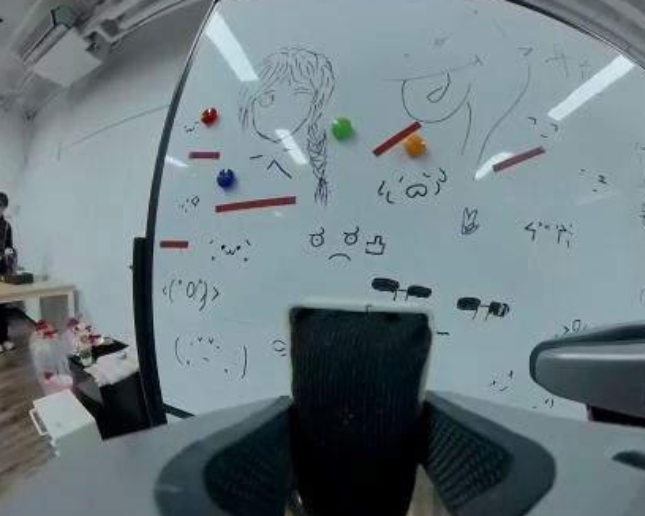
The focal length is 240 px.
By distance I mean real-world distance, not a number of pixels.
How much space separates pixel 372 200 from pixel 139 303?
0.430 meters

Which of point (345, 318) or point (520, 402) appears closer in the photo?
point (345, 318)

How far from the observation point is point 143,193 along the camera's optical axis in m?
1.481

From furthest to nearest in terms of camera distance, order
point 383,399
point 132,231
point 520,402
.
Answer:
point 132,231 → point 520,402 → point 383,399

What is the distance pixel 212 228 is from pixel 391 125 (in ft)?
0.992

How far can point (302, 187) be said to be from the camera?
1.087 ft

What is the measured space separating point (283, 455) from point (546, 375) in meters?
0.132

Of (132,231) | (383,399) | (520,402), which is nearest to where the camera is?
(383,399)

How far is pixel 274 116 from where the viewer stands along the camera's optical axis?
0.342 meters

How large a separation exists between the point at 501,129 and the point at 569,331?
332 millimetres

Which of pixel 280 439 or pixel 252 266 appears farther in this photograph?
pixel 252 266

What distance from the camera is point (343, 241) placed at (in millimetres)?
319

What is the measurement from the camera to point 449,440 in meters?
0.056

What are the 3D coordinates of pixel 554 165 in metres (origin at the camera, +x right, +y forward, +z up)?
(0.346, 0.258, 0.153)

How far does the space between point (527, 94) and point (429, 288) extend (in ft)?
1.193

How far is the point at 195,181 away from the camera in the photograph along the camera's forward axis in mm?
368

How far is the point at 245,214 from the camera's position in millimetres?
348

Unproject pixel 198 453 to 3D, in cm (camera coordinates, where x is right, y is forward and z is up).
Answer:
(-3.1, 4.3, -4.5)

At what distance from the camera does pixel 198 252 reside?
36.4cm

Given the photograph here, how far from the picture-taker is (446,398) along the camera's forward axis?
0.073 m

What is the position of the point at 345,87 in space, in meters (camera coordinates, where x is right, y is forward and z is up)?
(0.028, 0.322, 0.257)

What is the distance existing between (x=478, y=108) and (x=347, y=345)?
1.300ft

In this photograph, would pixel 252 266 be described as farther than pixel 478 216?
Yes
